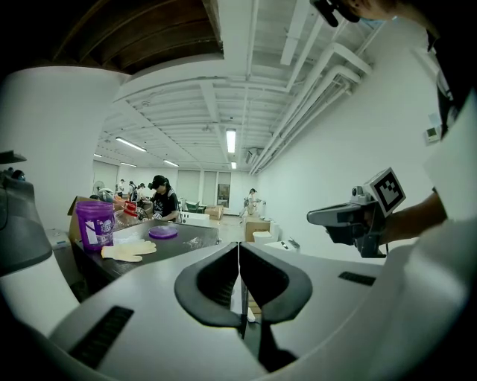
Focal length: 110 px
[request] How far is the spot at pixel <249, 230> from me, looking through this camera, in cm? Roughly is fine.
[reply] 295
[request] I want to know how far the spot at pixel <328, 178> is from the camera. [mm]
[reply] 1256
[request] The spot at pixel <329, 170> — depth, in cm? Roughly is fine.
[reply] 124
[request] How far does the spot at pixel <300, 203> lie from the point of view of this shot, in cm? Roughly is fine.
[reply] 191
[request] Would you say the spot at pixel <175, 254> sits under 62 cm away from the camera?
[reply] yes
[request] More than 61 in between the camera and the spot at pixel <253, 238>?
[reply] yes
